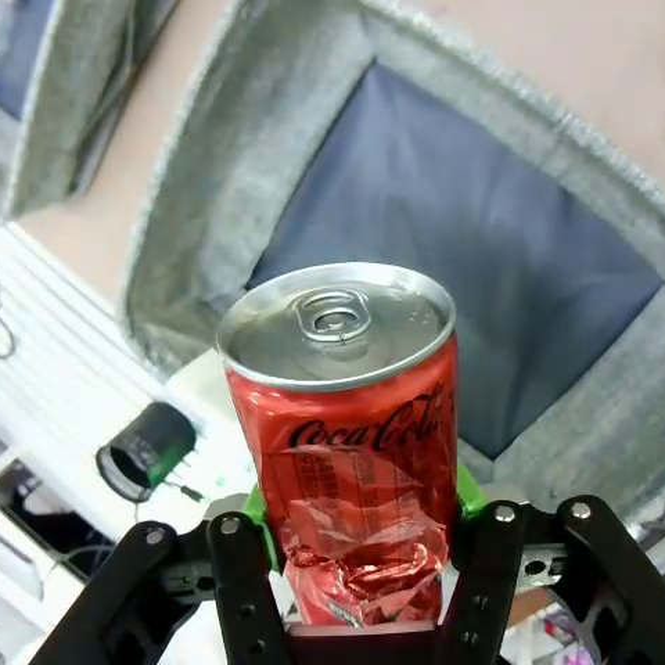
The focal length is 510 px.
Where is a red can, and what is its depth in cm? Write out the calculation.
Position in the image: (338, 352)
Opposite edges: (251, 452), (456, 437)
Size in pixels = √((456 − 251)² + (452 − 437)²) = 206 px
Actual size ≈ 4.5 cm
Distance = focal length × actual size / size in pixels = 510 × 4.5 / 206 = 11.1 cm
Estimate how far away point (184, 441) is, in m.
0.574
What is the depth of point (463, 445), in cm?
32.7
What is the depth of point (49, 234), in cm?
36.4
